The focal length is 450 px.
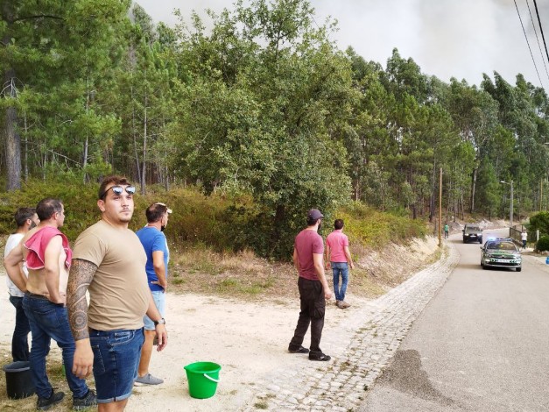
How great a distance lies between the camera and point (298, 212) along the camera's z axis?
1425cm

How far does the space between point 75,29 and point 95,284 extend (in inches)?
716

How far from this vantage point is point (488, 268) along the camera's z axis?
21643 millimetres

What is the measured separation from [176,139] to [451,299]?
373 inches

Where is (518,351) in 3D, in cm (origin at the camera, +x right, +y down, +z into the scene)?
(390, 231, 709)

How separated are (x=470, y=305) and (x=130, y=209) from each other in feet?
34.1

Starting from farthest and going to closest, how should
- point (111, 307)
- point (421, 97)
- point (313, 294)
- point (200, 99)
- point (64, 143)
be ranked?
point (421, 97), point (64, 143), point (200, 99), point (313, 294), point (111, 307)

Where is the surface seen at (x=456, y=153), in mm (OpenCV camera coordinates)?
(28194, -8068, 69079)

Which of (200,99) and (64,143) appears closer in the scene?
(200,99)

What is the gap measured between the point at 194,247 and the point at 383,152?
141 ft

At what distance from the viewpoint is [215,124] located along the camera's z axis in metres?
13.3

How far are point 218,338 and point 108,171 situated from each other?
16.0 m

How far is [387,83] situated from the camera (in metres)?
76.9

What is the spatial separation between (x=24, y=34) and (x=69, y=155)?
16.2 metres

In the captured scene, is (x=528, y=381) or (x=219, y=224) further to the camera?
(x=219, y=224)

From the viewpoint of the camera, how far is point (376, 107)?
168ft

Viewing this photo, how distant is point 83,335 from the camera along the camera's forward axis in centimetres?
288

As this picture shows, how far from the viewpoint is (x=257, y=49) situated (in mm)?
15038

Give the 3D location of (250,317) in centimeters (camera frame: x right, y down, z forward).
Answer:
(-46, 221, 900)

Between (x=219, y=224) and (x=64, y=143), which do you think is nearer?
(x=219, y=224)

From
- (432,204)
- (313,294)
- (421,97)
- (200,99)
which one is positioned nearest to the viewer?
(313,294)

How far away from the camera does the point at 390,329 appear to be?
8745 millimetres

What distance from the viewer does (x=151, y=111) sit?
30478 millimetres
